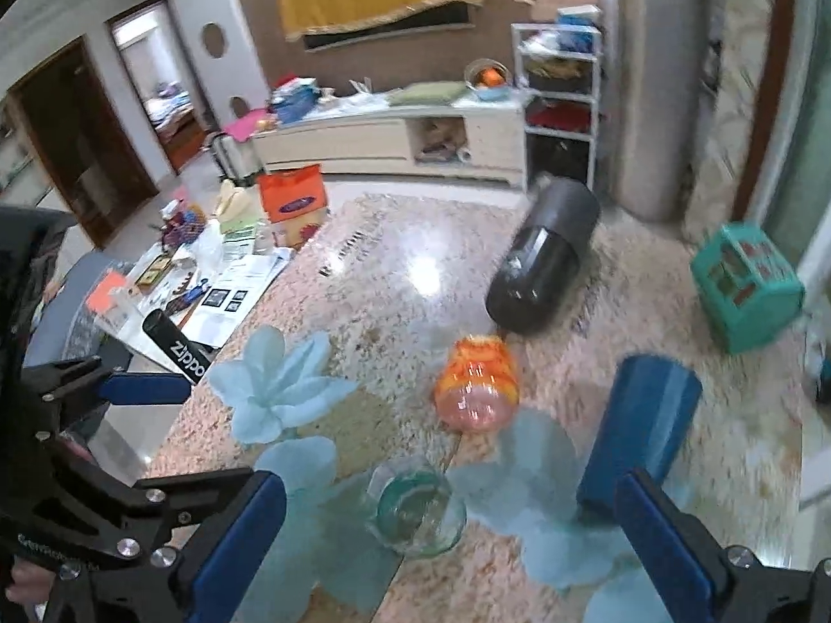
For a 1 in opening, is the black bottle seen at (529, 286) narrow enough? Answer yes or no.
No.
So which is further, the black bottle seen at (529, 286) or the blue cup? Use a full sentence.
Seen from the camera, of the black bottle seen at (529, 286) and the blue cup the further one is the black bottle.
